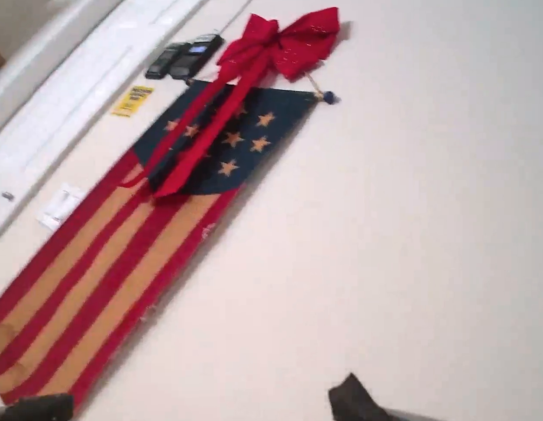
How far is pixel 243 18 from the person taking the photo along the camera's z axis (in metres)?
1.05

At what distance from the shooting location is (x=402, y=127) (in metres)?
0.64

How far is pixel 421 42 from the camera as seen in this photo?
0.75 metres

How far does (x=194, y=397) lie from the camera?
1.580 feet

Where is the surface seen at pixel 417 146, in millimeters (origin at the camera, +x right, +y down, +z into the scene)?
(199, -90, 609)

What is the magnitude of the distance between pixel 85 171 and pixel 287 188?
51.4 cm

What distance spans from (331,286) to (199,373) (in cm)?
19.7

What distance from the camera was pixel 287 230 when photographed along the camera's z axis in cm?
59.8

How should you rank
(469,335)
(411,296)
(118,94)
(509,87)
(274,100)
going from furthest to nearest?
(118,94) → (274,100) → (509,87) → (411,296) → (469,335)

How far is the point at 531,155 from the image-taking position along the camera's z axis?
0.54 m

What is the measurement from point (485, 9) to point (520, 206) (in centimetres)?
42.7

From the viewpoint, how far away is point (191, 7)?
1.19m

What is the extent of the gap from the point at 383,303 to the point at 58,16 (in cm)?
200.2

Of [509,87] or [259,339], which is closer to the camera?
[259,339]

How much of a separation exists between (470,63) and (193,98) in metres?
0.51

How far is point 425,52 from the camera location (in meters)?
0.73

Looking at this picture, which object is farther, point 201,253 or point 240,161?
point 240,161

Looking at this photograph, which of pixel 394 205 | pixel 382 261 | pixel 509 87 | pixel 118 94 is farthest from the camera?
pixel 118 94

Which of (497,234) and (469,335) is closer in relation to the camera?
(469,335)

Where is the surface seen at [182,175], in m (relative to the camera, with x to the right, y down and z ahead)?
(-0.146, -0.064, 0.712)

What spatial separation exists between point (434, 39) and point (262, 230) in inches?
17.31

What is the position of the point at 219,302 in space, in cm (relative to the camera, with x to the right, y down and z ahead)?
(-6.6, 12.0, 56.0)

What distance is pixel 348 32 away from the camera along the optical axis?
0.84 m
